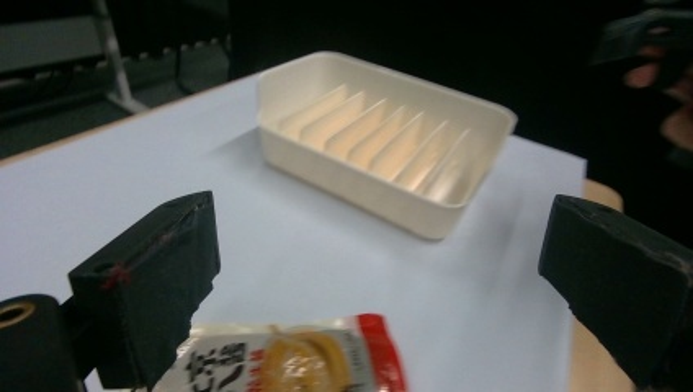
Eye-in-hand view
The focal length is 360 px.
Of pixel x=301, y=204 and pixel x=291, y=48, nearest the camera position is pixel x=301, y=204.
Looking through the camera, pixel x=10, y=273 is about 24.8 cm away.
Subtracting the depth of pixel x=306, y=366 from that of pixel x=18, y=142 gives 123.5 cm.
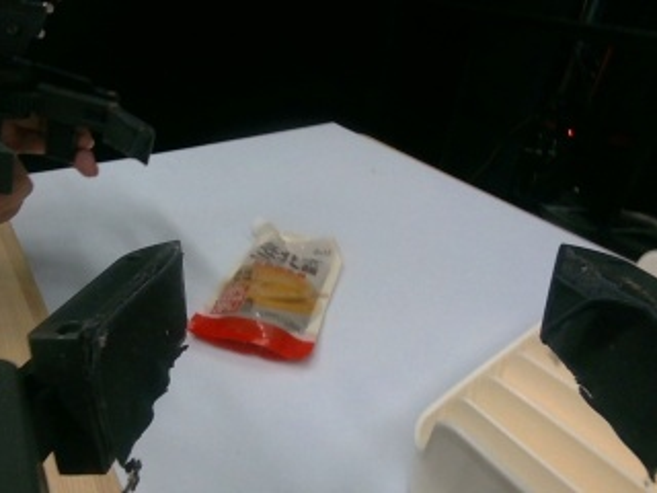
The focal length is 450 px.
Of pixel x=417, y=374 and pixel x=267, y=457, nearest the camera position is pixel x=267, y=457.
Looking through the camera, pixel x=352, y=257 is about 43.4 cm away.
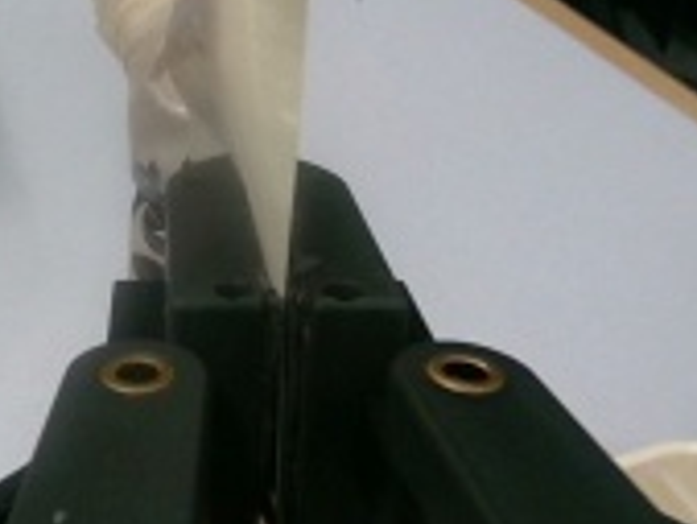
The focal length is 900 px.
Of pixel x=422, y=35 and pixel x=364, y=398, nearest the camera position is pixel x=364, y=398.
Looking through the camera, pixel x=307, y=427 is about 8.4 cm away.
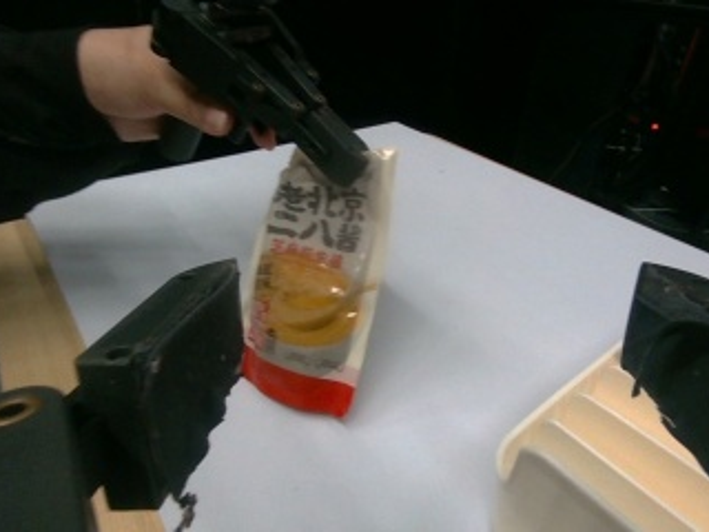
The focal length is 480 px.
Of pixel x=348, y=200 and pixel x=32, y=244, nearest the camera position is pixel x=348, y=200.
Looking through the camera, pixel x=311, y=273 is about 28.4 cm away.
